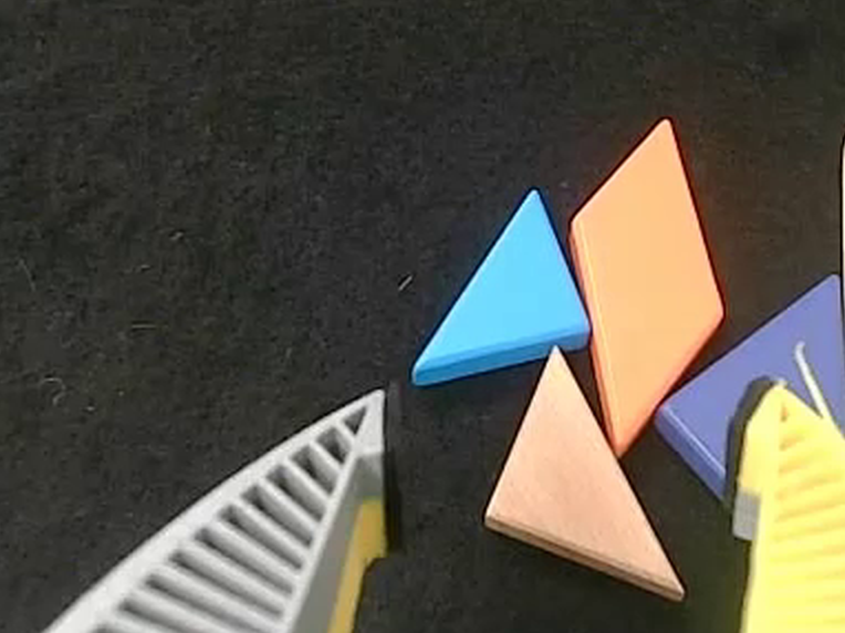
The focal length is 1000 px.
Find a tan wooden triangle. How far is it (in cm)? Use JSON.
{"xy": [576, 485], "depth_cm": 17.2}
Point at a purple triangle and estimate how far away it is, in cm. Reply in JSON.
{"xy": [757, 353], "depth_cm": 18.5}
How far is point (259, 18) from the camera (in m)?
0.23
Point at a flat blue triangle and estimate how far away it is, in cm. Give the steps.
Position in the image: (512, 306)
Opposite edges: (467, 282), (568, 349)
Apparent span = √((568 - 467)² + (349 - 282)²) = 121 px
Real span ≈ 2.3 cm
Distance from the camera = focal length · real span / apparent span = 1000 · 2.3 / 121 = 19.0 cm
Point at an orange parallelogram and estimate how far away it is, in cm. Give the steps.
Position in the image: (647, 277)
Opposite edges: (584, 298), (714, 273)
Apparent span = √((714 - 584)² + (298 - 273)²) = 132 px
Real span ≈ 2.6 cm
Distance from the camera = focal length · real span / apparent span = 1000 · 2.6 / 132 = 19.7 cm
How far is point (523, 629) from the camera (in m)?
0.17
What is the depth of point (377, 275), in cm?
20.1
